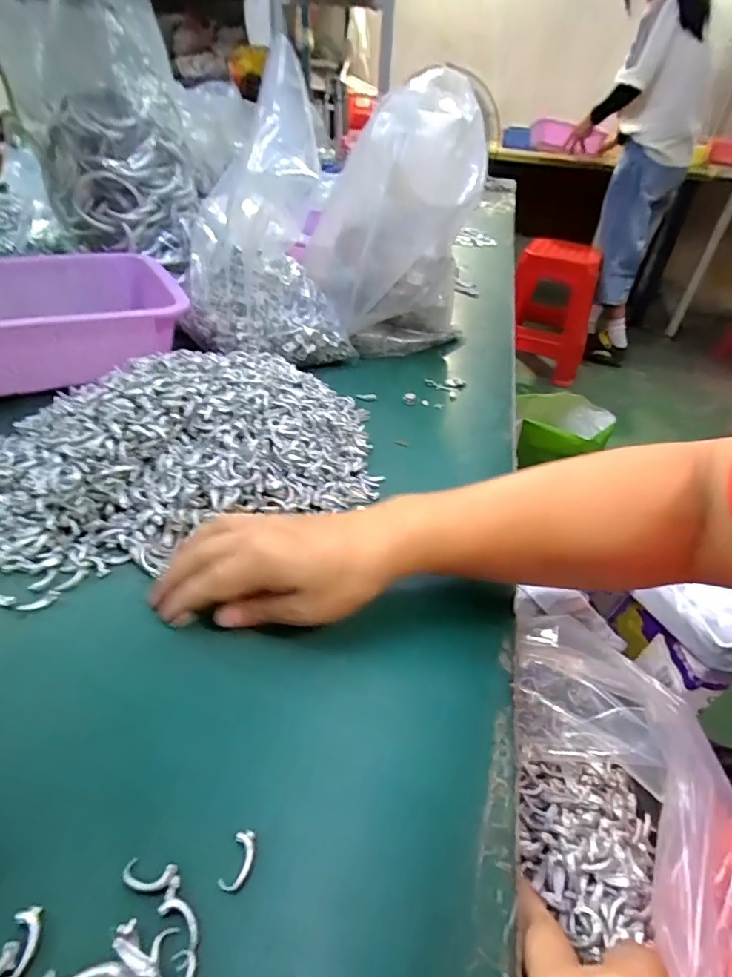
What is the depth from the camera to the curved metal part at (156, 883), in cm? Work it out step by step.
Opposite edges: (121, 874), (179, 882)
Physical size parallel to the image plane ≈ 2.4 cm
Size in the image = √((179 - 121)² + (882 - 874)²) = 59 px
Focal length ≈ 510 px
Distance from the camera = focal length · physical size / size in the image = 510 · 2.4 / 59 = 20.7 cm
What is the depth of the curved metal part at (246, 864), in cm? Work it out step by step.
Opposite edges: (252, 830), (228, 894)
Physical size parallel to the image plane ≈ 2.8 cm
Size in the image = √((252 - 228)² + (894 - 830)²) = 68 px
Distance from the camera = focal length · physical size / size in the image = 510 · 2.8 / 68 = 21.0 cm
